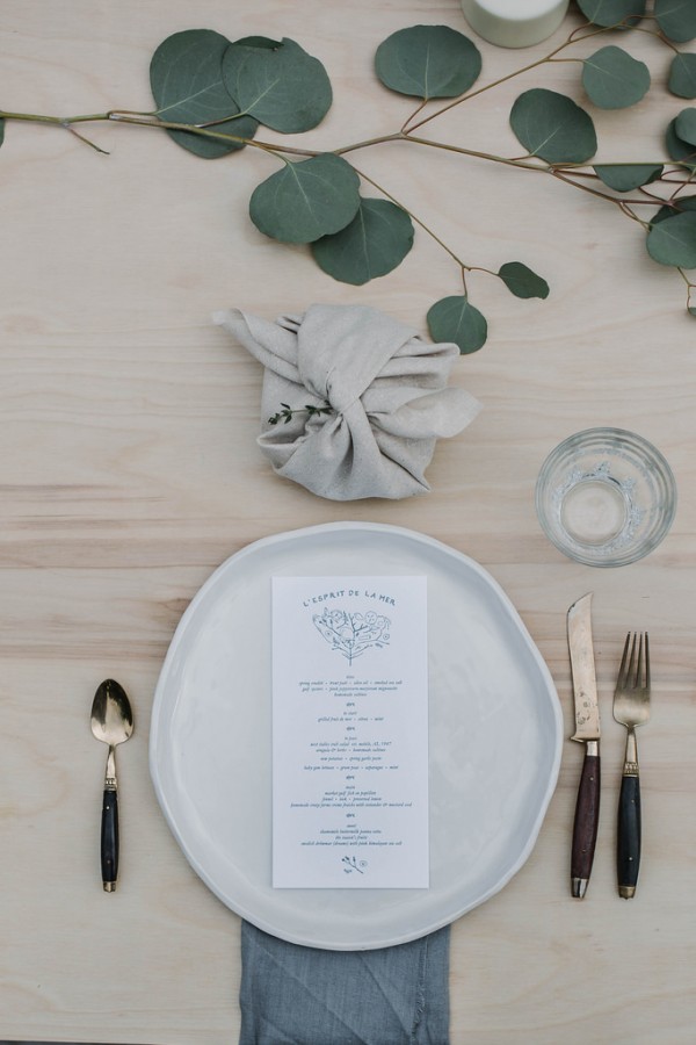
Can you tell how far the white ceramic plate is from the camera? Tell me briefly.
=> Roughly 0.938 m from the viewpoint.
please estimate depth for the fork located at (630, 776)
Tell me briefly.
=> Around 0.924 m.
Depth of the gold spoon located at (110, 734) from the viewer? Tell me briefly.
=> Roughly 0.936 m.
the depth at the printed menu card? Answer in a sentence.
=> It's about 0.940 m away.
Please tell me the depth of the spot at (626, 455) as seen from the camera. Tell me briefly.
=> Looks like 0.939 m.
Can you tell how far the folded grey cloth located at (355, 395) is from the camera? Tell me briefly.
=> Roughly 0.898 m from the viewpoint.
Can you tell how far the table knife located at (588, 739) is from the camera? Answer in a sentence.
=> I'd say 0.926 m.
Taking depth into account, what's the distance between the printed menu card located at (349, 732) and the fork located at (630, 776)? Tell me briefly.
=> ~0.187 m
